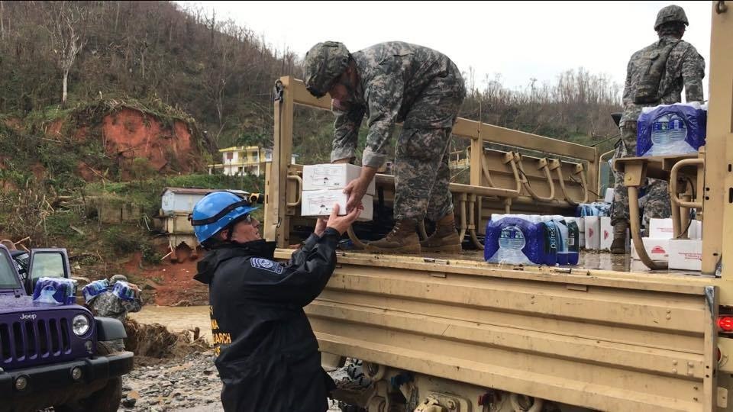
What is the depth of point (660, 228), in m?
3.26
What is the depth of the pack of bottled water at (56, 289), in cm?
466.0
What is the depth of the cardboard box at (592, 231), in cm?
441.0
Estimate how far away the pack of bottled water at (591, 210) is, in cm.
553.9
